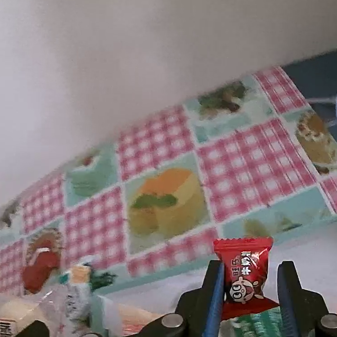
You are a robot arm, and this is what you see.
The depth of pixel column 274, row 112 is 36 cm.
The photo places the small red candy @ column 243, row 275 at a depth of 11 cm.
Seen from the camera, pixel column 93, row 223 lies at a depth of 40 cm.
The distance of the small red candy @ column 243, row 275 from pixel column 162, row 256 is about 21 cm.
